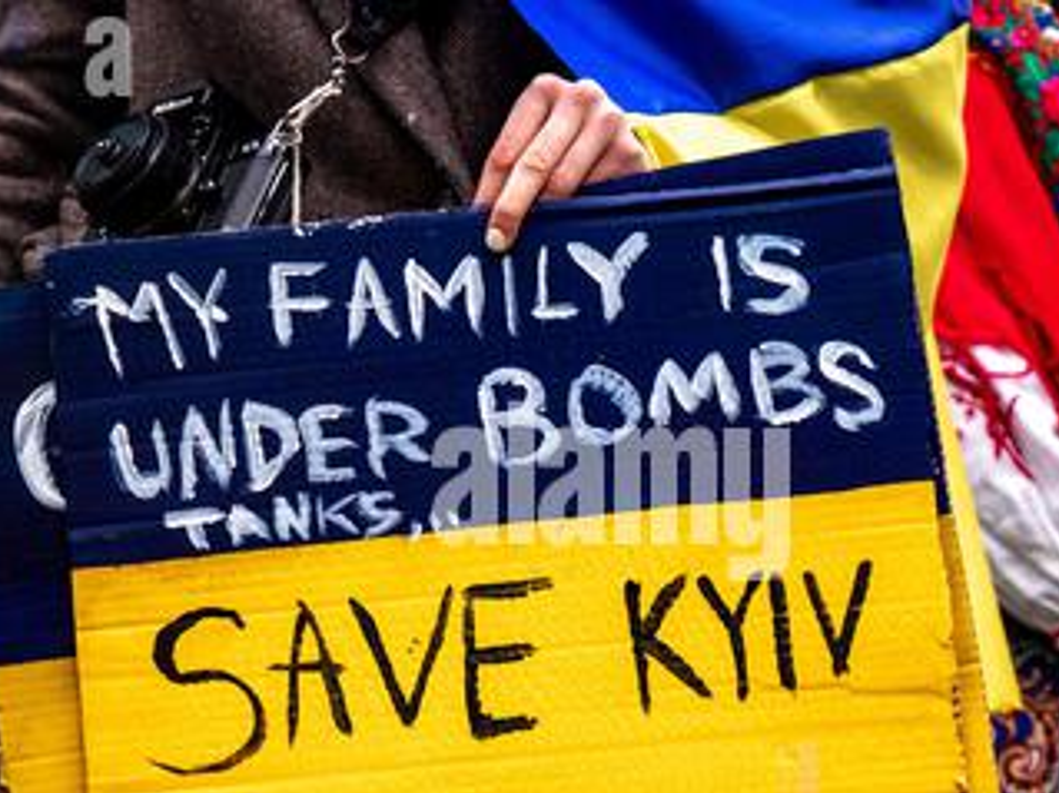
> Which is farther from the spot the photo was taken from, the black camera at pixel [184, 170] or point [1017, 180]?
Point [1017, 180].
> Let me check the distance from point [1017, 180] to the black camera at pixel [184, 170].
1.04 m.
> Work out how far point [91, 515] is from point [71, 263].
0.13 m.
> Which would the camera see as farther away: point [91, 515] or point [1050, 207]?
Point [1050, 207].
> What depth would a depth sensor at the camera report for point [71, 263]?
1.81 m.
